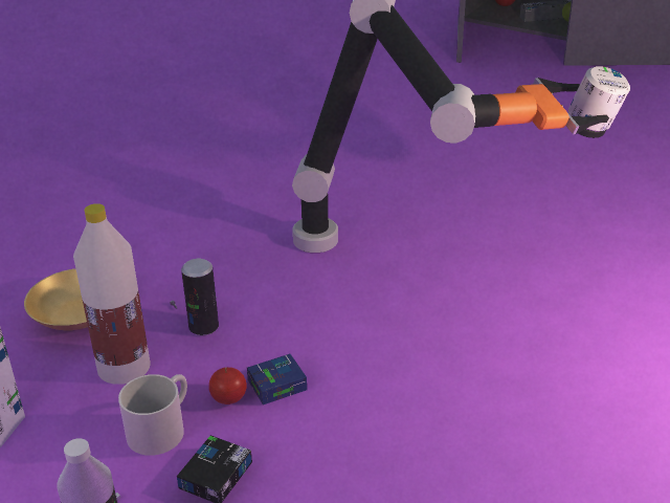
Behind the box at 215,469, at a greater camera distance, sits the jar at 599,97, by 0.23 m.
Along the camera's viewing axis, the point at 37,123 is 2.33 m out.
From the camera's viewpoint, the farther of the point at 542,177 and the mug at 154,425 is the point at 542,177.
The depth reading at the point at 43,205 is 1.99 m.
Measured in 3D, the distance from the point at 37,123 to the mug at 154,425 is 1.23 m.
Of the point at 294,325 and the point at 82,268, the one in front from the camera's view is the point at 82,268.
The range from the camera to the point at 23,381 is 1.52 m.
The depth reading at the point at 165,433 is 1.37 m.
